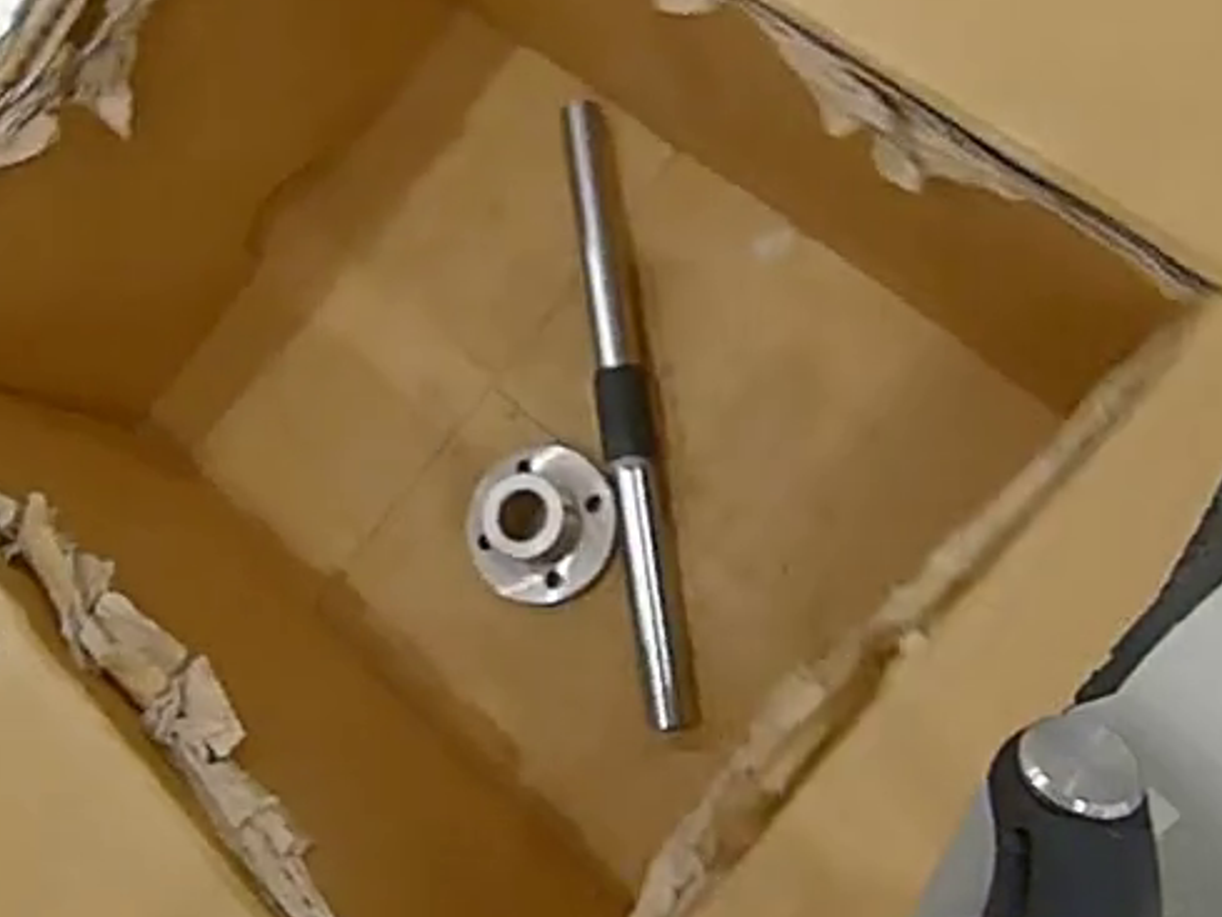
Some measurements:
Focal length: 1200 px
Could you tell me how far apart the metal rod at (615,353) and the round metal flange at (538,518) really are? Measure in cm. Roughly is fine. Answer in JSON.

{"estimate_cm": 6}

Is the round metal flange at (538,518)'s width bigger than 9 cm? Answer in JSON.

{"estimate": false}

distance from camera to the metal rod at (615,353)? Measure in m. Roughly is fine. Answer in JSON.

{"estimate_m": 0.41}

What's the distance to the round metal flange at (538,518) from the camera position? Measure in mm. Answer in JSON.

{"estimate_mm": 426}

